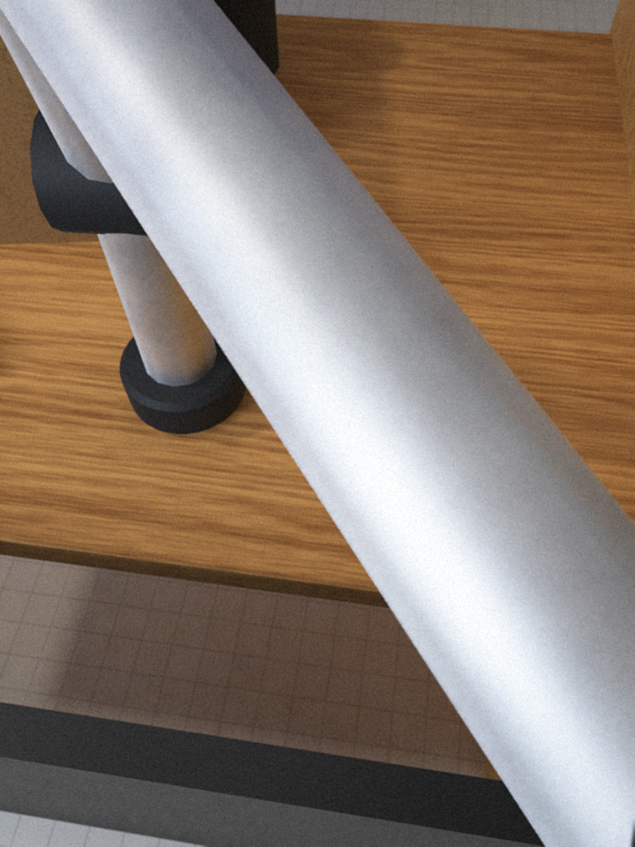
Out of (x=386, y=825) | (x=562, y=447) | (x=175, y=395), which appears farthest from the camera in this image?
(x=175, y=395)

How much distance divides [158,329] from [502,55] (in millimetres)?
517

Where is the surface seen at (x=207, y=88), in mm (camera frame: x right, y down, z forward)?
(-24, -73, 158)

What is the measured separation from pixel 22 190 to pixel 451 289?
1.098 feet

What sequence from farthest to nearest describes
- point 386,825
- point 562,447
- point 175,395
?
point 175,395, point 386,825, point 562,447

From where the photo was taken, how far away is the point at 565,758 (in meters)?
0.115

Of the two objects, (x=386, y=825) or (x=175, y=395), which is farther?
(x=175, y=395)

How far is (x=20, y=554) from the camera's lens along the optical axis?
472 millimetres

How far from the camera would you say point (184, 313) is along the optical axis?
1.382ft

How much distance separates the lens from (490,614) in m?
0.121

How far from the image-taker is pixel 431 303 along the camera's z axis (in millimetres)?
143

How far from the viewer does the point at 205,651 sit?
3.537 ft

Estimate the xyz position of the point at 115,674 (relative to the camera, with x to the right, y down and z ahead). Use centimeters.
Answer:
(-29.5, 36.6, 106.2)

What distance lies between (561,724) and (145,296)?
0.336m

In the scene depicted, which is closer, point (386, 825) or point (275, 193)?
point (275, 193)

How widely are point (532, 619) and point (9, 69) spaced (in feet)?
1.629

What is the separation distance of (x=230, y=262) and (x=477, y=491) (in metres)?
0.068

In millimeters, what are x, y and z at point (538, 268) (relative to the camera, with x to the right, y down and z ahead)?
(173, -121, 570)

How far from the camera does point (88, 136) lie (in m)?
0.179

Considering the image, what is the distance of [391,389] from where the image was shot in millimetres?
132

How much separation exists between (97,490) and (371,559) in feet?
1.201

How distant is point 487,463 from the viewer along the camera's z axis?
12.6 centimetres
